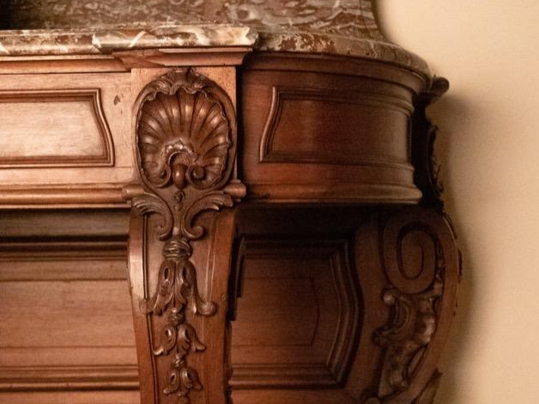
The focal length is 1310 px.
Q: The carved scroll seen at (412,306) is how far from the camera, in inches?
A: 68 in.
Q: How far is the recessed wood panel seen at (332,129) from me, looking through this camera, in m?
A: 1.39 m.
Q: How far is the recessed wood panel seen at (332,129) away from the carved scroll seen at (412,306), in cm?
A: 42 cm.
